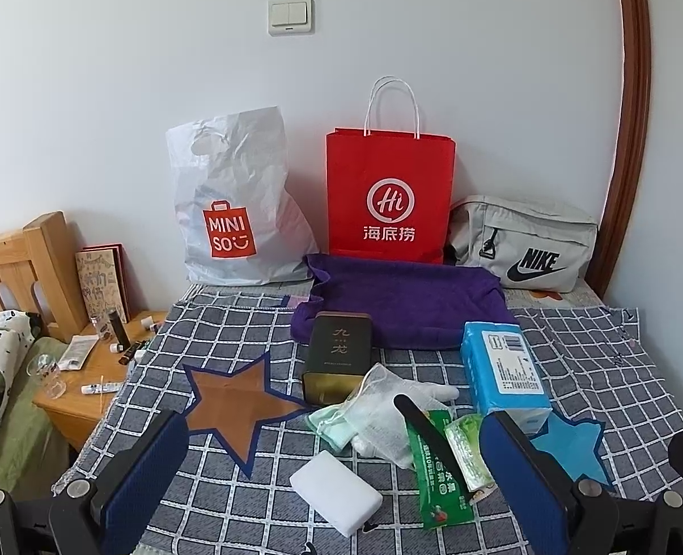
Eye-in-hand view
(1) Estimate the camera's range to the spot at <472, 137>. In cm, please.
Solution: Approximately 67.0 cm.
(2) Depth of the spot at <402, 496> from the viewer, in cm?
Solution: It's roughly 30.4 cm from the lens.
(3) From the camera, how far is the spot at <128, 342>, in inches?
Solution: It's 28.8 in away.
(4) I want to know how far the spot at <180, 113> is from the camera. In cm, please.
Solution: Depth: 64.2 cm.
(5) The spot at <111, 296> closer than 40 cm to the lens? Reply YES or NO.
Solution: NO
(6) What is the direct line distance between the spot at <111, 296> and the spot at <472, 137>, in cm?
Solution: About 97.3 cm apart.
